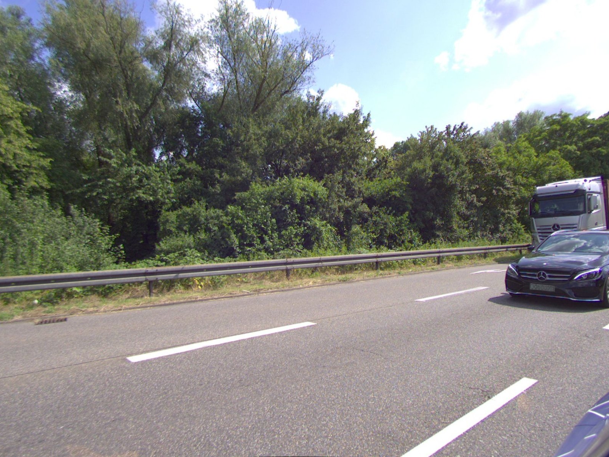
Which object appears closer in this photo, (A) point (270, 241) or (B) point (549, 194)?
(A) point (270, 241)

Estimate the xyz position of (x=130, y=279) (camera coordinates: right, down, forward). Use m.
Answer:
(-4.03, 1.14, 8.68)

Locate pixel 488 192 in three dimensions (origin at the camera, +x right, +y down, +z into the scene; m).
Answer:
(12.42, -2.35, 25.75)

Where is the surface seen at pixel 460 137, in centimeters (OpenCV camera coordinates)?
(1057, -594, 2572)

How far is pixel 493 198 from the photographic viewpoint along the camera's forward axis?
26640 mm

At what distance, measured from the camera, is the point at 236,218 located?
47.8 feet

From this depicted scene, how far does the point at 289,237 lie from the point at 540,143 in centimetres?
3917

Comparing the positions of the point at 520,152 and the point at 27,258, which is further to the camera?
the point at 520,152

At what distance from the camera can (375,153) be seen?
105 ft

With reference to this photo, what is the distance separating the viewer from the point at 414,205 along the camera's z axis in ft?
69.8

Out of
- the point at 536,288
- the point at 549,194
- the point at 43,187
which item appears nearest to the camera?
the point at 536,288

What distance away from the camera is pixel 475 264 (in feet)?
55.1

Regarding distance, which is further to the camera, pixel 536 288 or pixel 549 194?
pixel 549 194

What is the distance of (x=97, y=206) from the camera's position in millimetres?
21531

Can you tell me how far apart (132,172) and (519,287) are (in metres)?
19.5

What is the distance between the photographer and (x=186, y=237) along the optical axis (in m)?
17.3

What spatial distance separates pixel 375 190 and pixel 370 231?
3.81 m

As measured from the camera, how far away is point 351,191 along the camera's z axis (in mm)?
21527

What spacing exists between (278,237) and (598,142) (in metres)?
43.9

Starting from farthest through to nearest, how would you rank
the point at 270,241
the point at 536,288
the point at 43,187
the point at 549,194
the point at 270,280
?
1. the point at 43,187
2. the point at 549,194
3. the point at 270,241
4. the point at 270,280
5. the point at 536,288

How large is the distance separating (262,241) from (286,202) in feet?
7.37

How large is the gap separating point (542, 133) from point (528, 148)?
384 inches

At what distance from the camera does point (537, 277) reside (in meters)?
7.64
